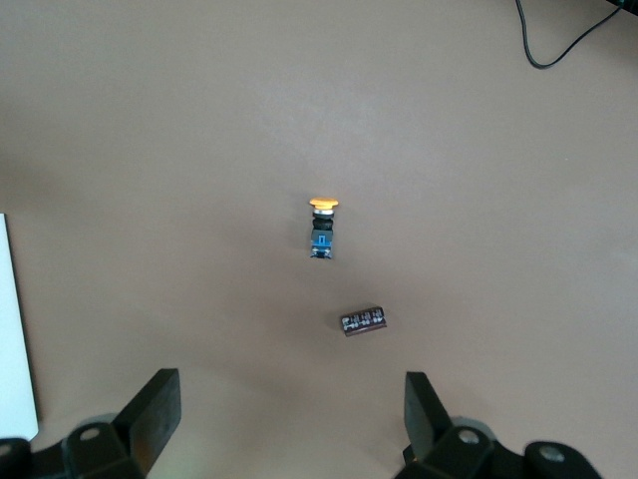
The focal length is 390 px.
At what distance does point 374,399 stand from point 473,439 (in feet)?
1.747

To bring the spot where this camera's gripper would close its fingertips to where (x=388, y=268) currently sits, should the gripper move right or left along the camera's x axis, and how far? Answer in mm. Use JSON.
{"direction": "right", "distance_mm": 108}

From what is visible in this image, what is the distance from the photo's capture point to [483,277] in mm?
562

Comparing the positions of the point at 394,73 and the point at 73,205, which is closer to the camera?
the point at 394,73

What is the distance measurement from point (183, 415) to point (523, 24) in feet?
2.465

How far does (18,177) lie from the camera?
55.7cm

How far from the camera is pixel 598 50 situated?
509 mm

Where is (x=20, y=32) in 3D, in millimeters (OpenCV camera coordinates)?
(-412, -285, 525)

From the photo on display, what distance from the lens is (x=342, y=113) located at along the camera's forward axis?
53.1cm

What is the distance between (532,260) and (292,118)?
40.0 centimetres

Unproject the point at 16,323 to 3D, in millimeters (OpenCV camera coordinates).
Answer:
(-459, 124, 574)

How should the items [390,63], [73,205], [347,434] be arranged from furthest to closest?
[347,434] > [73,205] > [390,63]

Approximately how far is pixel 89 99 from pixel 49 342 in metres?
0.375

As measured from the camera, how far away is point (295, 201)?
1.810 feet

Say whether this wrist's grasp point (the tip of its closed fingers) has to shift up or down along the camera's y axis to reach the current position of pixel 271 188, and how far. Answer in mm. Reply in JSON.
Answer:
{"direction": "up", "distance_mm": 135}

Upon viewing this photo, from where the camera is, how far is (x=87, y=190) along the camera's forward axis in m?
0.557

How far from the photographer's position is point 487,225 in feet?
1.804

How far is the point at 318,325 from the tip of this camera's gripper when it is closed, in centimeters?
42.2

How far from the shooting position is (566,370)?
1.907 ft

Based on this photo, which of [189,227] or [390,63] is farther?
[189,227]

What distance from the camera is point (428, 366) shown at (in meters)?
0.586

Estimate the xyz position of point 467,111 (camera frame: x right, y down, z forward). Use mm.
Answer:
(199, -178, 526)

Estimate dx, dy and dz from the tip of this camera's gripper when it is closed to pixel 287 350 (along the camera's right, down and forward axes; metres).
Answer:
(-0.041, 0.107, 0.424)

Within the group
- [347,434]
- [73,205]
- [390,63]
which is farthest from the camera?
[347,434]

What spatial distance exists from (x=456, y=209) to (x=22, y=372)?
69.5 cm

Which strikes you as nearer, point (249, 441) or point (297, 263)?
point (297, 263)

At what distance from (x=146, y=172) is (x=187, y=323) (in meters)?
0.232
